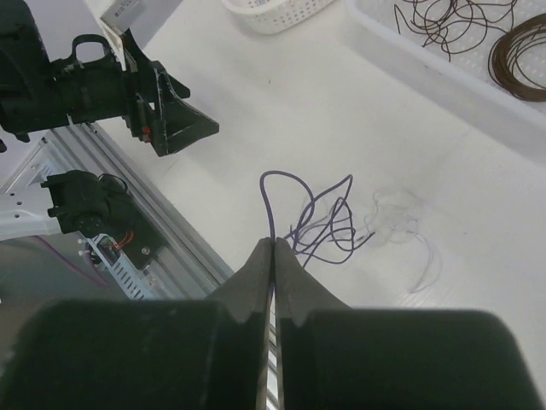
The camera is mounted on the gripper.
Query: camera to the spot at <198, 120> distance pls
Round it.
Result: 38 centimetres
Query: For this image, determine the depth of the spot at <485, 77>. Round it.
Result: 46 centimetres
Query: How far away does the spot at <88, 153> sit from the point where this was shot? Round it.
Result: 66 centimetres
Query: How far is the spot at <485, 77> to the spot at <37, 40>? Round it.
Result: 52 centimetres
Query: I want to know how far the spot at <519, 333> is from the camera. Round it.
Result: 39 centimetres
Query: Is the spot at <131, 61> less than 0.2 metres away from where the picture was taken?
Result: No
